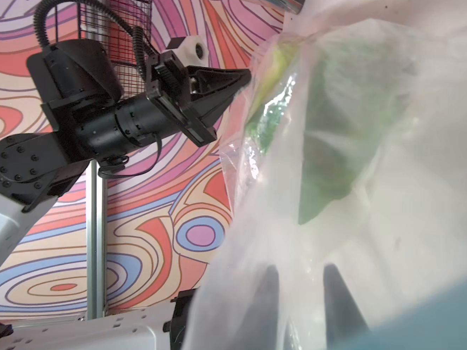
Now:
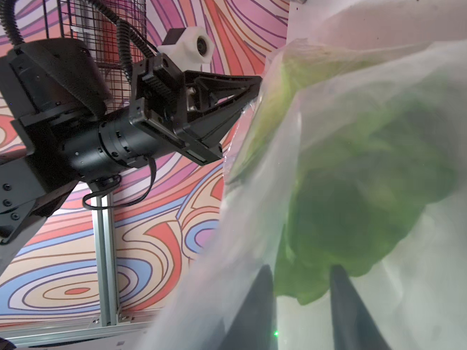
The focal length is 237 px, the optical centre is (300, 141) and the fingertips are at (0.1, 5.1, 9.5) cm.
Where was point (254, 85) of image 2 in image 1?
[244, 75]
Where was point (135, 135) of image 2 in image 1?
[147, 114]
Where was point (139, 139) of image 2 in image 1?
[149, 118]
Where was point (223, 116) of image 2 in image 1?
[219, 99]
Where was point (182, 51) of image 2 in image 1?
[183, 54]
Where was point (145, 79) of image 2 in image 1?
[157, 68]
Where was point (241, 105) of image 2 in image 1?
[234, 91]
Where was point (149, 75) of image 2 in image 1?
[160, 65]
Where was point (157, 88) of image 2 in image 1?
[166, 76]
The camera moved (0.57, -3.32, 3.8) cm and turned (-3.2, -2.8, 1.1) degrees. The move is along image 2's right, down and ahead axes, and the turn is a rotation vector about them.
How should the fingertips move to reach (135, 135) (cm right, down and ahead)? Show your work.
Match in image 1: (147, 114)
Lens distortion: small, but non-square pixels can throw off triangulation
Estimated depth ≈ 22.6 cm
Right of the camera = (x - centre x) × depth / focal length = (135 - 300) × 22.6 / 237 = -15.7 cm
Down from the camera = (y - centre y) × depth / focal length = (135 - 141) × 22.6 / 237 = -0.6 cm
Offset = (right, down, depth) - fingertips = (-15.7, -0.6, 22.6) - (0.1, 5.1, 9.5) = (-15.8, -5.7, 13.1) cm
Between the fingers? no
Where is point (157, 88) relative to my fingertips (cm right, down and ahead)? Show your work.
Match in image 1: (166, 76)
Lens distortion: small
Corrected for the turn = (166, 76) rotated by (3.2, 2.8, -1.1) degrees = (178, 66)
Disparity in y = 66 - 88 = -22 px
Pixels from centre = 66 - 141 = -75 px
Depth = (focal length × move down - pixels from centre × move ahead) / disparity = (237 × (-3.32) - (-75) × 3.8) / (-22) = (-786.84 - (-285)) / (-22) = -501.84 / (-22) = 22.8 cm
Right of the camera ≈ -13.7 cm
Down from the camera ≈ -4.8 cm
Offset = (right, down, depth) - fingertips = (-13.7, -4.8, 22.8) - (0.1, 5.1, 9.5) = (-13.8, -9.9, 13.3) cm
Between the fingers? no
